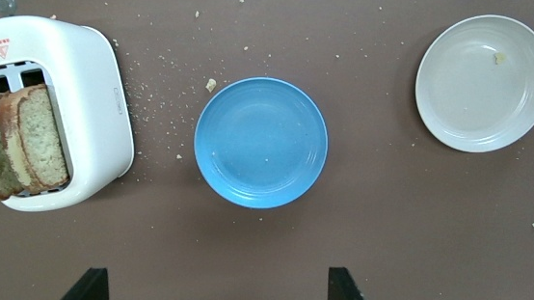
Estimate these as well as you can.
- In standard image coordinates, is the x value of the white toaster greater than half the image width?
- No.
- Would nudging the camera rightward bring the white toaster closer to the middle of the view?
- No.
